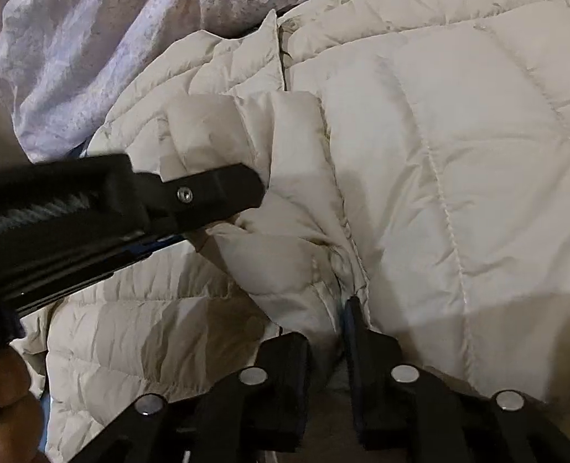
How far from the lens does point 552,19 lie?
104 millimetres

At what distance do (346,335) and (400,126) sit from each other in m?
0.080

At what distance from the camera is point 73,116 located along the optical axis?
410 millimetres

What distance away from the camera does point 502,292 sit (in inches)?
3.35

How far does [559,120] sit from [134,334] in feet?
0.748

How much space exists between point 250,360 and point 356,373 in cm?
6.1

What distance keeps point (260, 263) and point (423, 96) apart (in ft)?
0.300

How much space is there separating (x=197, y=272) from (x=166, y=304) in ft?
0.087

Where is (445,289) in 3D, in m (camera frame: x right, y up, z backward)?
(0.048, -0.018, -0.095)

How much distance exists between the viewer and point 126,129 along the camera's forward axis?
0.275 m

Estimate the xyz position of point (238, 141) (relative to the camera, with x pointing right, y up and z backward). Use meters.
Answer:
(-0.019, 0.036, -0.133)

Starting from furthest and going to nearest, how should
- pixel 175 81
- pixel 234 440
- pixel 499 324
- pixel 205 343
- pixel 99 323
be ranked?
pixel 175 81 → pixel 99 323 → pixel 205 343 → pixel 499 324 → pixel 234 440

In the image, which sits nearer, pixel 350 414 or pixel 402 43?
pixel 350 414

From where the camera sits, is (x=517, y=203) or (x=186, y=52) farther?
(x=186, y=52)

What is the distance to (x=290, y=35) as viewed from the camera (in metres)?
0.192

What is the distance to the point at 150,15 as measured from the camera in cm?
27.6

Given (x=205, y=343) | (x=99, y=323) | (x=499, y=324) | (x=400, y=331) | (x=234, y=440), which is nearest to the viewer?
(x=234, y=440)

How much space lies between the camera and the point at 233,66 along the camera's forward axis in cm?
21.3

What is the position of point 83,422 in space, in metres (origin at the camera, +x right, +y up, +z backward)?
(-0.152, -0.138, -0.189)

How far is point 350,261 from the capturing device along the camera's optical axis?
0.115 meters

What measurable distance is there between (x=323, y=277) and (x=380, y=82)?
0.089 meters

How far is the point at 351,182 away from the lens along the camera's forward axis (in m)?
0.128

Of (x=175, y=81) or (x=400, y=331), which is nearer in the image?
(x=400, y=331)
